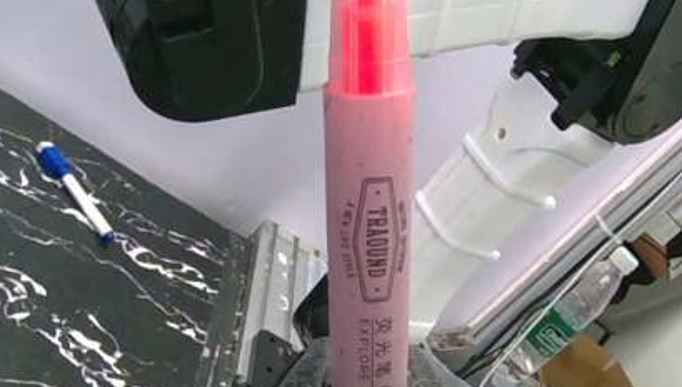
Prompt: Where in the image can you see the can? Format: JSON
Response: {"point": null}

Prompt: Is the spot at pixel (187, 212) less than 200cm from the camera? Format: JSON
Response: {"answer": true}

Prompt: Give the pixel coordinates of the pink-red pen. Format: JSON
Response: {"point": [371, 246]}

Prompt: Which is nearer to us in this shot, the spot at pixel (187, 139) or the spot at pixel (302, 74)? Format: JSON
Response: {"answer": "spot at pixel (302, 74)"}

